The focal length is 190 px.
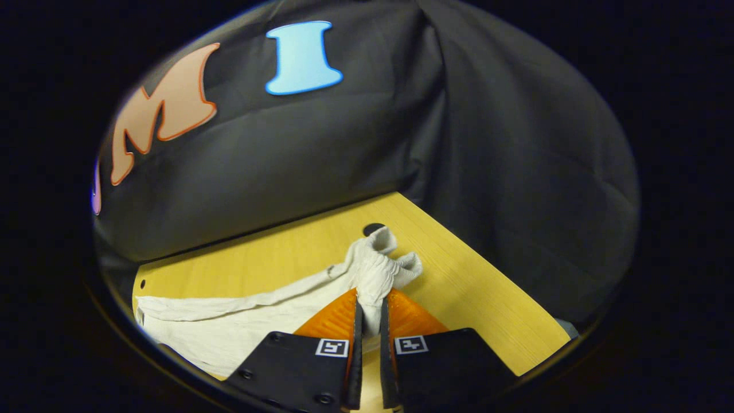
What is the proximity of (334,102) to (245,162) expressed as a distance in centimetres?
20.8

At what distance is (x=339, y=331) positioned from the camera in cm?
7.9

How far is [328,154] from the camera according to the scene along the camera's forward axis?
0.35 metres

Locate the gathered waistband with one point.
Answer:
(375, 269)

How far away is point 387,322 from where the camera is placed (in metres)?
0.09

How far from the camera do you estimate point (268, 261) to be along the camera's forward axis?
1.044ft

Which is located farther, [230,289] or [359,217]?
[359,217]

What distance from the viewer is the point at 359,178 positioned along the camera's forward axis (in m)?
0.43

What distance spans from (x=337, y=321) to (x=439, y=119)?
0.63 meters

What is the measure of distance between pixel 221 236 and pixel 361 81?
1.624 feet

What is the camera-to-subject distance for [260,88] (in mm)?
203

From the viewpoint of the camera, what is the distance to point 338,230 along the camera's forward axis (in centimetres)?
40.8

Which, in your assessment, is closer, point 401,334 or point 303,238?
point 401,334

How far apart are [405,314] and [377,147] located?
398mm

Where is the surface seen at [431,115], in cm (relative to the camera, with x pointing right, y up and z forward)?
(19.5, 33.3, 46.6)

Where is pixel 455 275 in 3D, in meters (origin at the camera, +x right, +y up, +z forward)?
(0.153, -0.128, 0.279)

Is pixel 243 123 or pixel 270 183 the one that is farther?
pixel 270 183

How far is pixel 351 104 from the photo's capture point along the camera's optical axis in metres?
0.31
